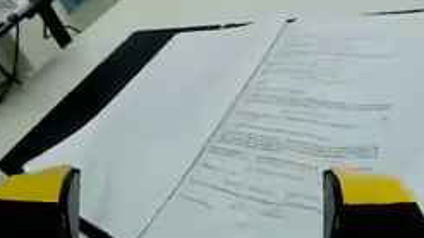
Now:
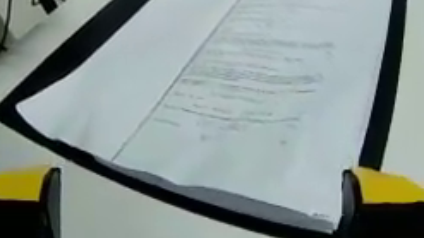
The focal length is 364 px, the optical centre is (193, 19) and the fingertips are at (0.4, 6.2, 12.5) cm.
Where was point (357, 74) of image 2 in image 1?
[419, 145]
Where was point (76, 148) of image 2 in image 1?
[91, 223]
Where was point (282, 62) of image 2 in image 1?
[329, 129]
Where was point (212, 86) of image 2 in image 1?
[247, 158]
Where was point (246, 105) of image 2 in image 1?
[289, 184]
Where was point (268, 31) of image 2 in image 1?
[311, 87]
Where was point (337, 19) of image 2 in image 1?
[389, 71]
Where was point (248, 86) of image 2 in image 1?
[290, 159]
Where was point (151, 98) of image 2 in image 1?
[178, 167]
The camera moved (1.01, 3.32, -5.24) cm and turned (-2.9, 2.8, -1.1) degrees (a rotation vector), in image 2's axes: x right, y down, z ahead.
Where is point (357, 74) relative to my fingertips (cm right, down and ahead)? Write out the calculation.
Same point in image 1: (419, 145)
Lens distortion: too large to triangulate
Depth ≈ 26.2 cm
Right of the camera ≈ 12.9 cm
Down from the camera ≈ 4.3 cm
From the fingertips = (right, down, depth) − fingertips = (12.9, 4.3, 26.2) − (0.4, 6.2, 12.5) = (12.5, -1.9, 13.7) cm
Would the fingertips close on that exact spot? no
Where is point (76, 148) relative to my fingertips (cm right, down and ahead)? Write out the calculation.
Same point in image 1: (91, 223)
Lens distortion: too large to triangulate
Depth ≈ 31.3 cm
Right of the camera ≈ -11.0 cm
Down from the camera ≈ 12.1 cm
From the fingertips = (right, down, depth) − fingertips = (-11.0, 12.1, 31.3) − (0.4, 6.2, 12.5) = (-11.4, 5.9, 18.8) cm
Would the fingertips close on that exact spot? no
